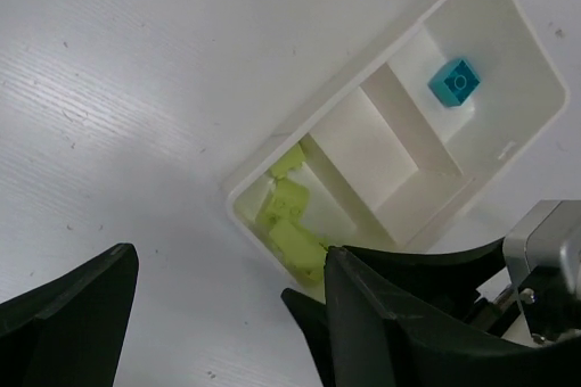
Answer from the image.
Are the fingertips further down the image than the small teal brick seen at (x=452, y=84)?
Yes.
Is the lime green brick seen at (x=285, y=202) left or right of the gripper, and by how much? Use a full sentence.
Laterally, the lime green brick seen at (x=285, y=202) lies away from the gripper tips by 0.043 m to the right.
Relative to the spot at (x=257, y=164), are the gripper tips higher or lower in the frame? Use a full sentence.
The gripper tips are lower in the frame.
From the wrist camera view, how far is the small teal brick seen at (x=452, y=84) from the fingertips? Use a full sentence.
The gap between the jaw tips and the small teal brick seen at (x=452, y=84) is about 0.363 m.
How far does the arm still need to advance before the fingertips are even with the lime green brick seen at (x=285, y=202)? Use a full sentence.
To be level with the lime green brick seen at (x=285, y=202), the gripper must still advance 0.168 m.
